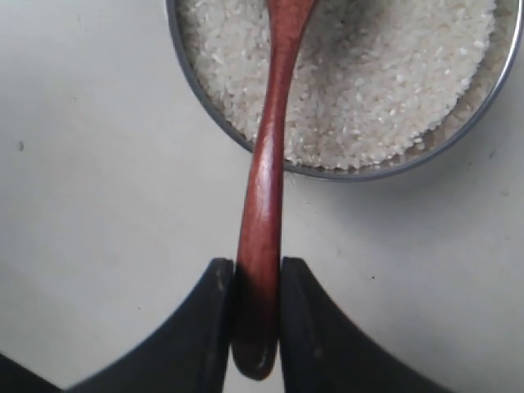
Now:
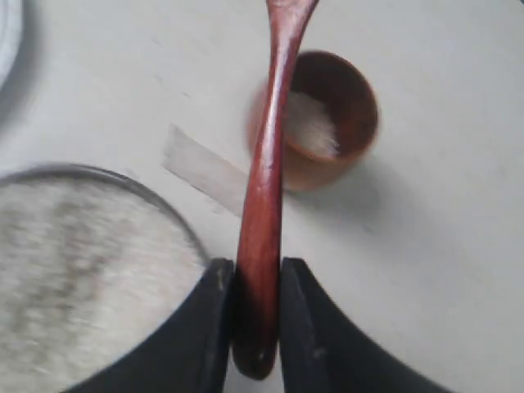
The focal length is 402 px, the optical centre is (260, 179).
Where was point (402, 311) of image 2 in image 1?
out of view
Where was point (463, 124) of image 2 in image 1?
out of view
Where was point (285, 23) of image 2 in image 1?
moved
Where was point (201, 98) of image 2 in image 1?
out of view
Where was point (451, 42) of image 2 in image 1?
out of view
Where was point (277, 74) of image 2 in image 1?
moved
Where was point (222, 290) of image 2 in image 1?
on the gripper
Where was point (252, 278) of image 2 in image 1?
moved
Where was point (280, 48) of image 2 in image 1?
moved
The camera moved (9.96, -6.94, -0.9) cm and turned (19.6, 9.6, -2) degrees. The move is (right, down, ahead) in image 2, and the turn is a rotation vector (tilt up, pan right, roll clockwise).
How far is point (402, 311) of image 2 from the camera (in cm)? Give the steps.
Match in image 1: out of view, so can't triangulate
Depth ≈ 29.4 cm
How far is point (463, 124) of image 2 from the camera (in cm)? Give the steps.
Match in image 1: out of view, so can't triangulate
Depth ≈ 34.9 cm
